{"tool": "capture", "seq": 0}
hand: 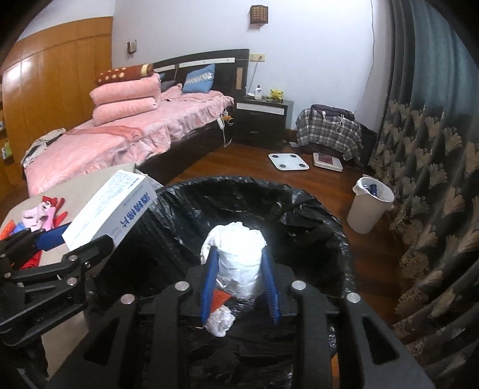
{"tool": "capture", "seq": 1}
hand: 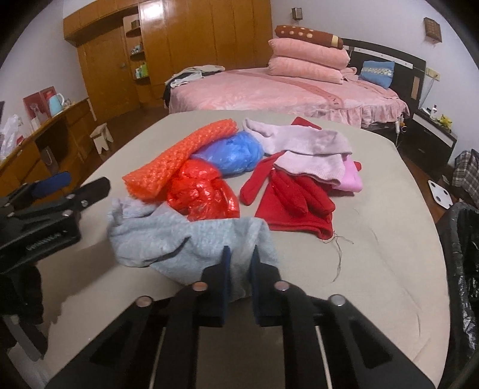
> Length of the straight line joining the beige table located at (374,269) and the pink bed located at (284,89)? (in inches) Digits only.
37.0
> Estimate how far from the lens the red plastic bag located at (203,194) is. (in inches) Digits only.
6.3
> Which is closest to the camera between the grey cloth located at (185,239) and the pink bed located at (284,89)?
grey cloth
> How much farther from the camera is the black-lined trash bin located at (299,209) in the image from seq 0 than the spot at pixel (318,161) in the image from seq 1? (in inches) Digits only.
2.7
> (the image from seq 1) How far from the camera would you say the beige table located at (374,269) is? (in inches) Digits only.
4.8
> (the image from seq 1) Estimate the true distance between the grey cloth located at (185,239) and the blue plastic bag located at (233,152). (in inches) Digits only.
4.7
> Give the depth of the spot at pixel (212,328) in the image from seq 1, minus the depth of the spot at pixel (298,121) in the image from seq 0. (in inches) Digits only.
-56.9
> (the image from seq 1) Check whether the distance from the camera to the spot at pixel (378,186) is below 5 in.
Nope.
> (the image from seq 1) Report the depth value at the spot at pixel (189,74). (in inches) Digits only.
55.2
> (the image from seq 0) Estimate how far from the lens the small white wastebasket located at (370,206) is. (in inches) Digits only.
31.5
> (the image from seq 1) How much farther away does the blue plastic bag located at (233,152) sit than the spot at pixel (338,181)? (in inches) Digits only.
1.6
